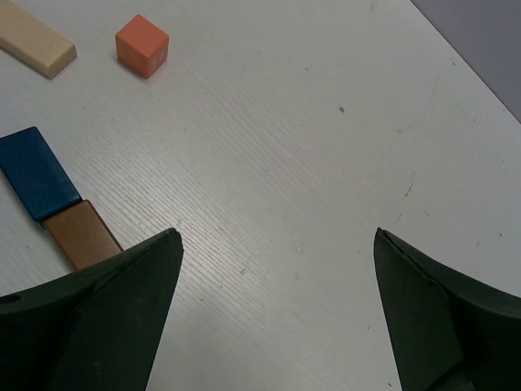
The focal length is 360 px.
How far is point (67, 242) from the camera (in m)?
0.224
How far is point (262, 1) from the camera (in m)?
0.374
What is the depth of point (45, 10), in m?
0.286
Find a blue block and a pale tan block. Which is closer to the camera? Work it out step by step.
Blue block: pixel (43, 187), depth ~ 22.8 cm
Pale tan block: pixel (25, 36), depth ~ 26.1 cm
Depths: 22.8 < 26.1
Closer to the camera: blue block
